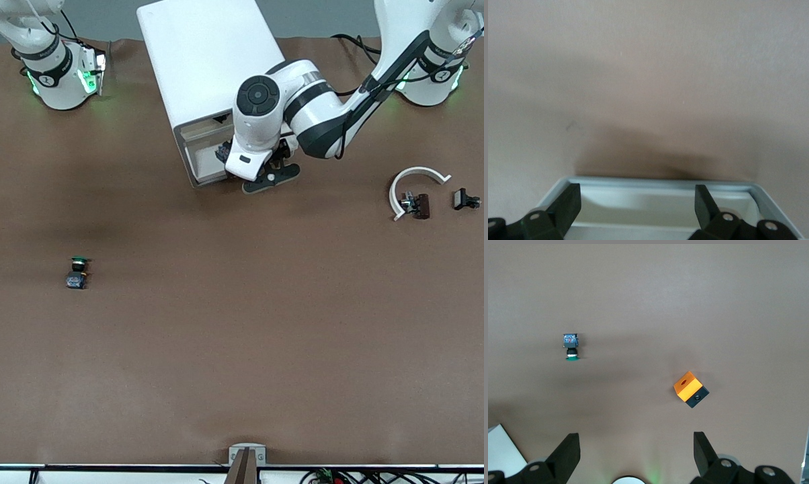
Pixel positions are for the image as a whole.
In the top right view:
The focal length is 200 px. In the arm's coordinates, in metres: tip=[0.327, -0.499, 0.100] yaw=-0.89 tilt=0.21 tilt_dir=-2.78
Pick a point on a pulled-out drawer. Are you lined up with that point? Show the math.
Pulled-out drawer: at (663, 186)
Where the gripper would land: (647, 145)
Error right in the image ~ 0.022 m
Error up in the image ~ -0.057 m
Image right, in the arm's axes = (cos(yaw), sin(yaw)) = (cos(-0.89), sin(-0.89)) = (0.629, -0.777)
Image up, in the arm's axes = (-sin(yaw), cos(yaw)) = (0.777, 0.629)
Move = error right * image right + error up * image up = 0.022 * (0.629, -0.777) + (-0.057) * (0.777, 0.629) = (-0.030, -0.053) m
Target = tip + move = (0.327, -0.499) + (-0.030, -0.053) = (0.297, -0.552) m
Length of the move = sqrt((-0.030)**2 + (-0.053)**2) = 0.061 m
Lined up (within 0.02 m)? 0.061 >= 0.02, so no
